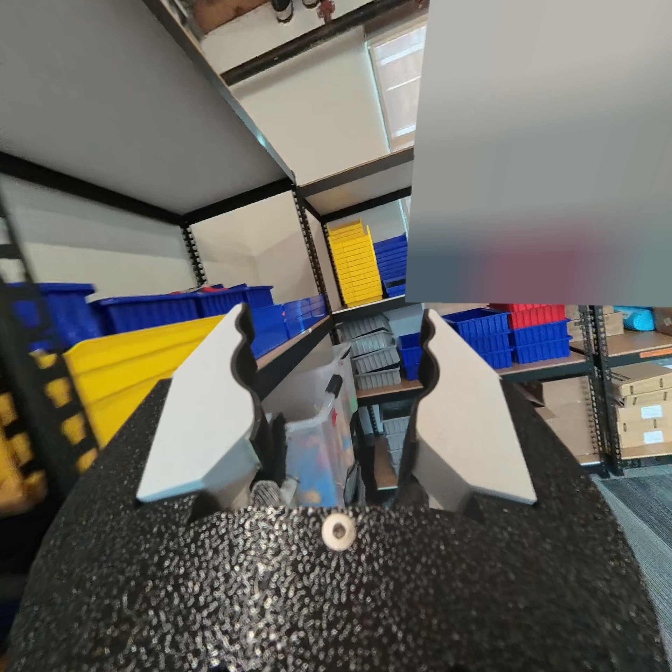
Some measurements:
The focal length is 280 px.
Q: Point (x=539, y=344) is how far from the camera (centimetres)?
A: approximately 146.0 cm
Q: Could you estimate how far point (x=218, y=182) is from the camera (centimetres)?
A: approximately 115.2 cm
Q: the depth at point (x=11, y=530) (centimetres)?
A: approximately 21.3 cm
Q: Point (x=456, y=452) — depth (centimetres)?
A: approximately 6.7 cm
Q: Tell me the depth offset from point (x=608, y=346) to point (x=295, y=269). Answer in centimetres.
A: approximately 73.5 cm
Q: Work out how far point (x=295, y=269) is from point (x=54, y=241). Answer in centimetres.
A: approximately 145.2 cm
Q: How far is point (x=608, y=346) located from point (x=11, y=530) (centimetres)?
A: approximately 205.1 cm
